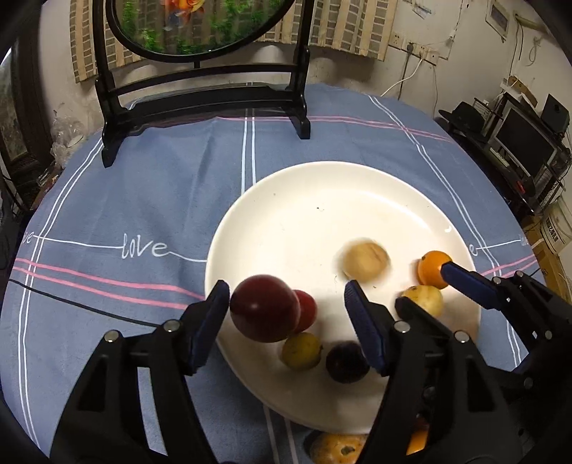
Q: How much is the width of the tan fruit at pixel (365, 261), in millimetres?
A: 37
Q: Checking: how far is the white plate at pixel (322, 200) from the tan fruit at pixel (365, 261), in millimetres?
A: 90
